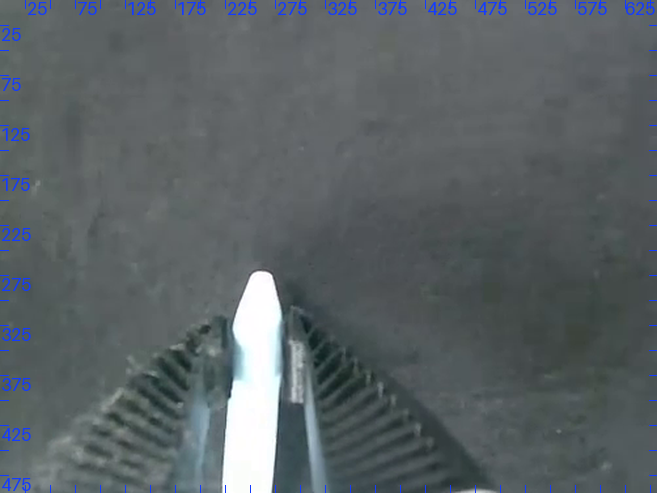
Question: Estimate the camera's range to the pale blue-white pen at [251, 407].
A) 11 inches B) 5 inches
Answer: B) 5 inches

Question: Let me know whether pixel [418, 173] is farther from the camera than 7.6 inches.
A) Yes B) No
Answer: B) No

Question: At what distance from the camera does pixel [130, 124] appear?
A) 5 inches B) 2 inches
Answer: A) 5 inches

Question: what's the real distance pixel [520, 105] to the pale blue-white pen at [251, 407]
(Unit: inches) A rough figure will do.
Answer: 3 inches.

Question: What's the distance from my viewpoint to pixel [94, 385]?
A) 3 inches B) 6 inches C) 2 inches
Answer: B) 6 inches

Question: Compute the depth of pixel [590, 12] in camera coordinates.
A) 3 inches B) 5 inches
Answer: B) 5 inches

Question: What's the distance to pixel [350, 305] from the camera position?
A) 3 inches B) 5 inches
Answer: B) 5 inches

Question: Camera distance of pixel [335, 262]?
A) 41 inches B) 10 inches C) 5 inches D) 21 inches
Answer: C) 5 inches

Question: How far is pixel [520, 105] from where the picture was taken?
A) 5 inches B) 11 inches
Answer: A) 5 inches

